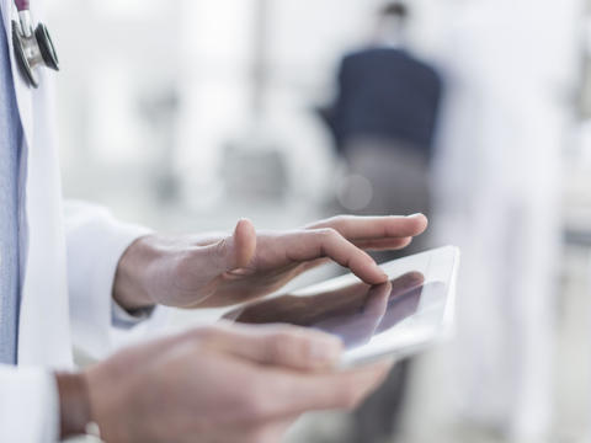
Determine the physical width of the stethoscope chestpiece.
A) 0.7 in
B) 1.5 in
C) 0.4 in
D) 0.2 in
B
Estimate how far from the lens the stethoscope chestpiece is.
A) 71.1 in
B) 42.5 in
B
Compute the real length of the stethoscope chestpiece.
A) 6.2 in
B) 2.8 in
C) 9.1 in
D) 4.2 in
B
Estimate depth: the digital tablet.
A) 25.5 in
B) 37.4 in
B
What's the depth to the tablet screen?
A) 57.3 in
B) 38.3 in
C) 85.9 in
B
